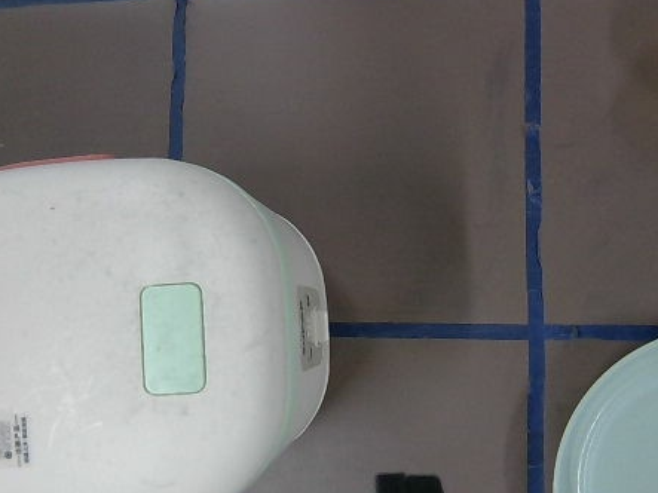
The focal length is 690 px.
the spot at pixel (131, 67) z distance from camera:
50.4cm.
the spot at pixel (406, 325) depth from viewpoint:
45.3cm.
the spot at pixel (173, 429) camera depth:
28.0cm.
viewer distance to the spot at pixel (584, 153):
44.2cm.
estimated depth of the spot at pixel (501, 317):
44.2cm.
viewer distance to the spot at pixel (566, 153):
44.4cm.
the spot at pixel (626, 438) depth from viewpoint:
41.0cm.
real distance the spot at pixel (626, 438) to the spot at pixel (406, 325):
15.1cm.
